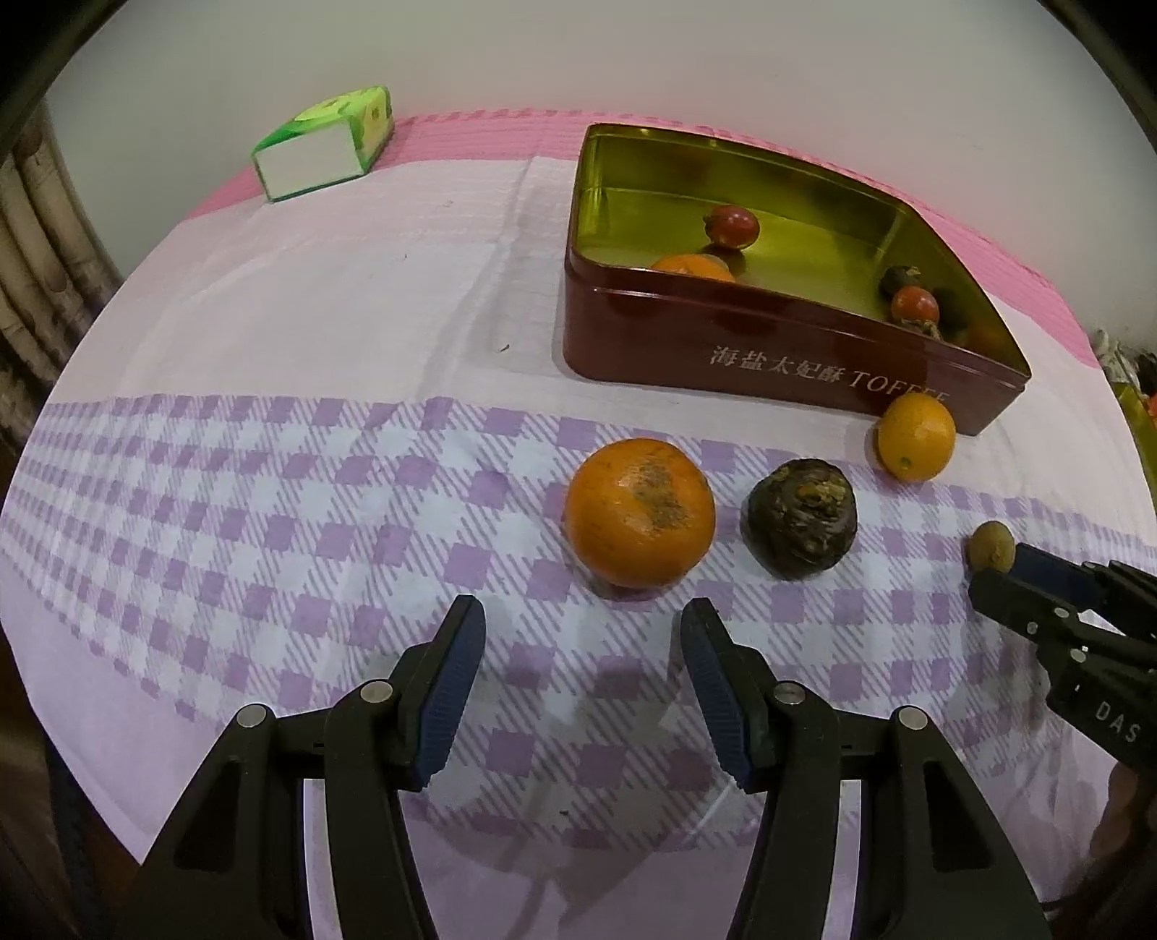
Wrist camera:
| the large orange at (641, 507) span across (millimeters) | 40 |
| d(the large orange at (641, 507), the green tissue box at (295, 164)) (millimeters) | 384 |
